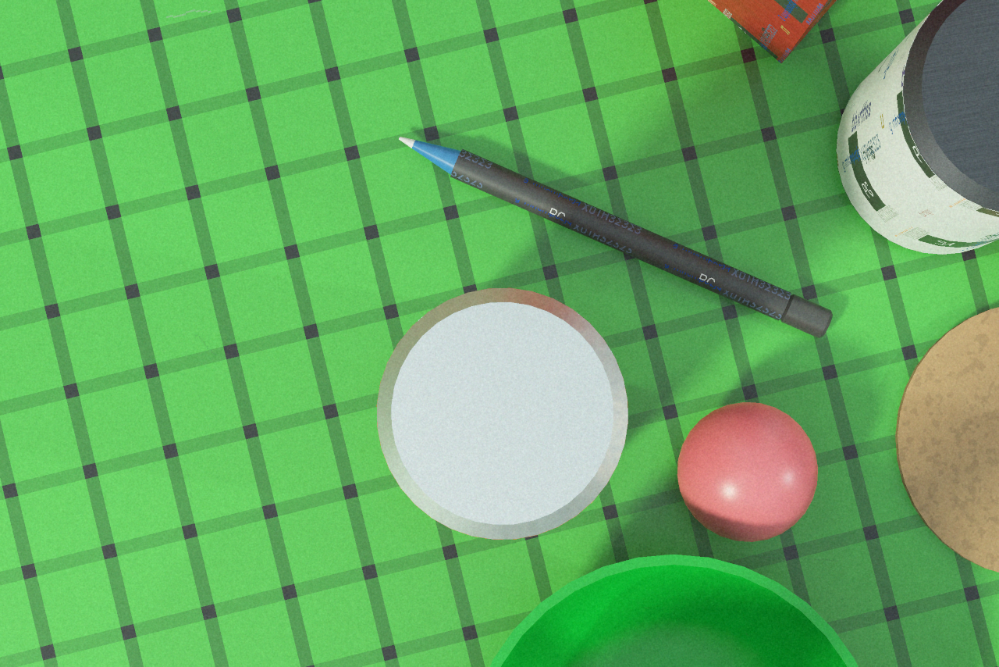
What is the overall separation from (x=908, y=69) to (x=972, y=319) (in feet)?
0.444

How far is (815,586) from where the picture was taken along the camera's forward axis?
0.676 meters

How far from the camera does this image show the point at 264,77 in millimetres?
684

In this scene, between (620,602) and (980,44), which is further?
(620,602)

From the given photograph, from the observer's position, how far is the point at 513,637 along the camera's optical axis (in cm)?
62.5

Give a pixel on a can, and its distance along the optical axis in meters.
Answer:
(502, 413), 0.557 meters

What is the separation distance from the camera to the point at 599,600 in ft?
2.136

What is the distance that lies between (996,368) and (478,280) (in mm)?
166

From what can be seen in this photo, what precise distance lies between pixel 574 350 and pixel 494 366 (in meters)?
0.021

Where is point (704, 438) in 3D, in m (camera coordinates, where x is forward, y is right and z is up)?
(0.644, 0.062, -0.032)

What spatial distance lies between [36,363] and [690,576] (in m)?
0.217

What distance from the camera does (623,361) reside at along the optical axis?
2.229 ft

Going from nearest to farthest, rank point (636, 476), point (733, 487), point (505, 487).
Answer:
point (505, 487)
point (733, 487)
point (636, 476)

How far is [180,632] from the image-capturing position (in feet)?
2.215

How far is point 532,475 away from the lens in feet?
1.823

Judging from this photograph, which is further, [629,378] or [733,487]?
[629,378]

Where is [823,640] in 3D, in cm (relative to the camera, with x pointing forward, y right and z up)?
(63.2, 9.6, -9.1)

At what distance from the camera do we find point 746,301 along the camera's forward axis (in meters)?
0.672
